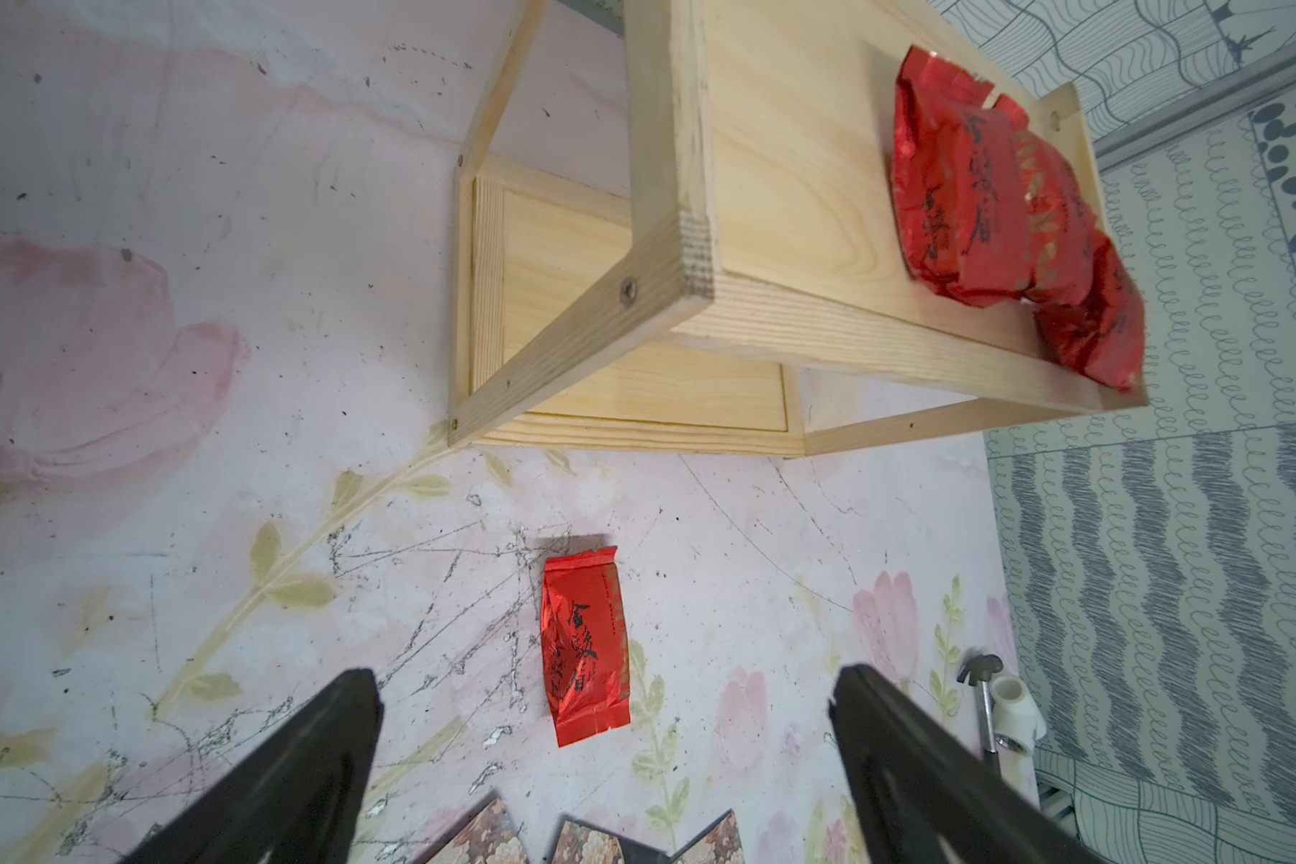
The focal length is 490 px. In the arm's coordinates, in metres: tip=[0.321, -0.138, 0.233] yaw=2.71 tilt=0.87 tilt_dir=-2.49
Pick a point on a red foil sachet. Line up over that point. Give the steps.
Red foil sachet: pixel (584, 613)
Going straight down, the gripper lands at: (423, 611)
Error right in the image ≈ 0.092 m
Error up in the image ≈ -0.004 m
Image right, in the arm's axes = (cos(yaw), sin(yaw)) = (cos(2.71), sin(2.71)) = (-0.908, 0.418)
Image up, in the arm's axes = (-sin(yaw), cos(yaw)) = (-0.418, -0.908)
Move = error right × image right + error up × image up = 0.092 × (-0.908, 0.418) + (-0.004) × (-0.418, -0.908) = (-0.082, 0.042) m
Goal = tip + move = (0.321, -0.138) + (-0.082, 0.042) = (0.239, -0.096) m
Distance to move = √((-0.082)² + 0.042²) = 0.092 m
Lined up to begin with (within 0.02 m)? 0.092 ≥ 0.02, so no
